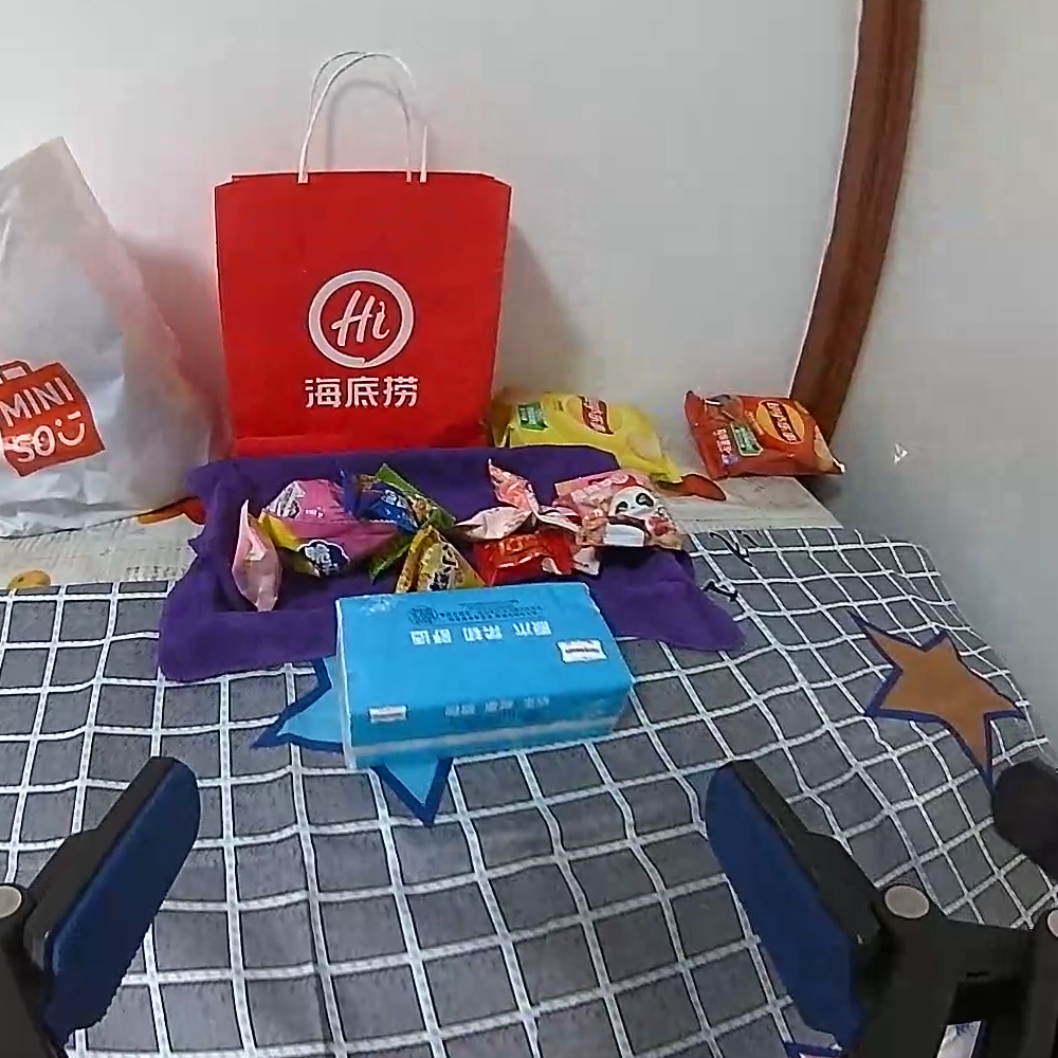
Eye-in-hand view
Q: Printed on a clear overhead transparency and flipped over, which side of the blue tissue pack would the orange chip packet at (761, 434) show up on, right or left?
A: left
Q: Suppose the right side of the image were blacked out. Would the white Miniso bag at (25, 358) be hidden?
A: no
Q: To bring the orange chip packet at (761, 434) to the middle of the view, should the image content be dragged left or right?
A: left
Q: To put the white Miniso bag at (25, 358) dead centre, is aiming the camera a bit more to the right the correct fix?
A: no
